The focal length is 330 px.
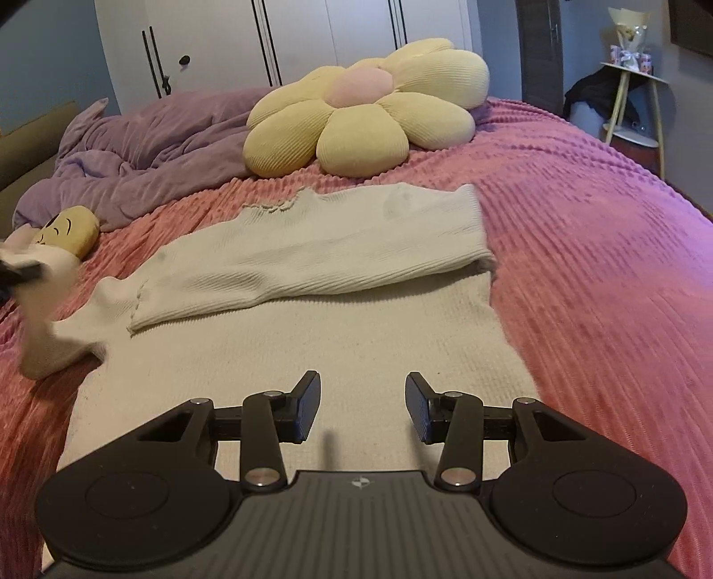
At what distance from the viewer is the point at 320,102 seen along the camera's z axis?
582 mm

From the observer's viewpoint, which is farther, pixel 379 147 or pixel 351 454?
pixel 379 147

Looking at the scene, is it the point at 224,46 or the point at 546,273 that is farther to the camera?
the point at 224,46

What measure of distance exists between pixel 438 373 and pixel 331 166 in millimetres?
410

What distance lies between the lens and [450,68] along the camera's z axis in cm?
51.8

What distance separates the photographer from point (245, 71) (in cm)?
161.3

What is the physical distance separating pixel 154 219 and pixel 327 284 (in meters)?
0.484

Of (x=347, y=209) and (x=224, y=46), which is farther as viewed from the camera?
(x=224, y=46)

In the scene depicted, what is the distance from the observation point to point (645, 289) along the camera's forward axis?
0.710ft

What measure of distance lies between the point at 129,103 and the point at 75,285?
2.139 meters

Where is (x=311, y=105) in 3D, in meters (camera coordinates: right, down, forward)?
(-0.097, -0.388, 0.570)

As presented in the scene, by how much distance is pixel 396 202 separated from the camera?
365mm

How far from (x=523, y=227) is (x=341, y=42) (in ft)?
6.289

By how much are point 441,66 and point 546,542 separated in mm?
712

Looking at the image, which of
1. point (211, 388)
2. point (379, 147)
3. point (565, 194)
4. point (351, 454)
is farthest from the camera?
point (379, 147)

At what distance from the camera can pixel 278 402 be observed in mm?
94

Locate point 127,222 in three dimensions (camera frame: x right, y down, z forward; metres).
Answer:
(-0.536, -0.183, 0.612)

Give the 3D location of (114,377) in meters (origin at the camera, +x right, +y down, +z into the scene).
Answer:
(-0.227, 0.070, 0.240)

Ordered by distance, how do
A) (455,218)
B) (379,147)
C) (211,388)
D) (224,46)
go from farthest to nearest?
(224,46)
(379,147)
(455,218)
(211,388)

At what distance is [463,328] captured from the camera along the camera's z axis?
0.736ft

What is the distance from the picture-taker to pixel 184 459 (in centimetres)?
5.7

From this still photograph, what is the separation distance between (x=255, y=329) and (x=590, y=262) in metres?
0.303

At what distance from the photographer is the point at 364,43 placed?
1531mm
